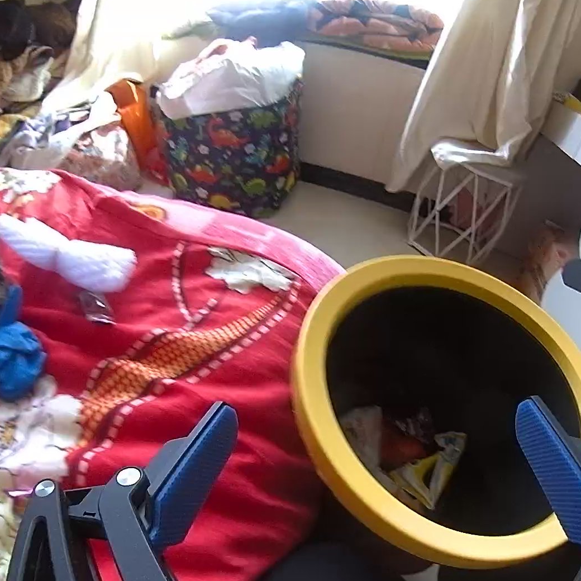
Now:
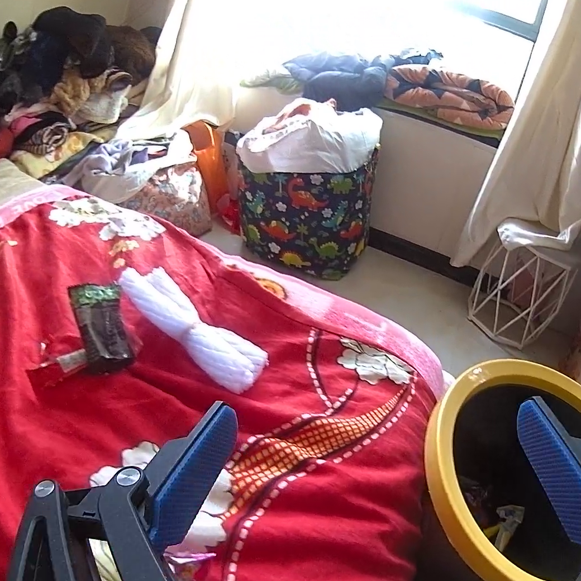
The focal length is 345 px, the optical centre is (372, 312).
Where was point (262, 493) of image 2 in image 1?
[107, 421]
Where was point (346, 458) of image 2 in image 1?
[202, 376]
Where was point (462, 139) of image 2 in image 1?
[391, 64]
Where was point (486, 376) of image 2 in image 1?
[384, 274]
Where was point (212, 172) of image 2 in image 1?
[138, 129]
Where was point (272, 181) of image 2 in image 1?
[192, 125]
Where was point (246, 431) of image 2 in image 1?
[99, 355]
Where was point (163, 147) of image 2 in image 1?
[86, 111]
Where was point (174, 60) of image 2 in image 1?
[94, 25]
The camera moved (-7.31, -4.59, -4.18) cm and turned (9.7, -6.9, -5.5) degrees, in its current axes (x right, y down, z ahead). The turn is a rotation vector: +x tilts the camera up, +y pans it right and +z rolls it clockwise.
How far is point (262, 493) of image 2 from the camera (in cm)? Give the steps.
Same point in image 1: (107, 421)
Lens distortion: too large to triangulate
Estimated depth ≈ 20.4 cm
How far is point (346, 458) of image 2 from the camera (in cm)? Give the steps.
Same point in image 1: (202, 376)
Lens distortion: too large to triangulate
Estimated depth ≈ 25.3 cm
